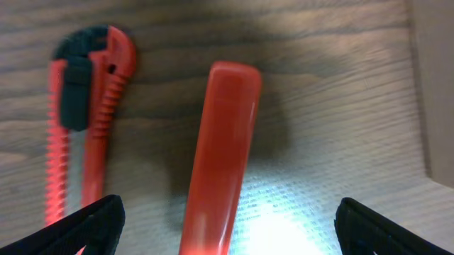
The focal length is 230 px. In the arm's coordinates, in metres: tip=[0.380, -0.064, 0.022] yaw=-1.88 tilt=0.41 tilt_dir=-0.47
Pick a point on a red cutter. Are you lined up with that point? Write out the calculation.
Red cutter: pixel (234, 88)
Spot straight below the gripper: (226, 209)
Gap right in the picture ≈ 0.001 m
Gap up in the picture ≈ 0.049 m
Picture right, in the arm's axes = (cos(yaw), sin(yaw)) = (cos(-1.88), sin(-1.88)) = (-0.304, -0.953)
Picture up, in the arm's axes = (-sin(yaw), cos(yaw)) = (0.953, -0.304)
Move = gap right × picture right + gap up × picture up = 0.001 × (-0.304, -0.953) + 0.049 × (0.953, -0.304) = (0.046, -0.016) m
Target = tip + move = (0.380, -0.064) + (0.046, -0.016) = (0.426, -0.080) m
Distance to move = √(0.046² + (-0.016)²) = 0.049 m
Lined up (within 0.02 m)? 0.049 ≥ 0.02, so no
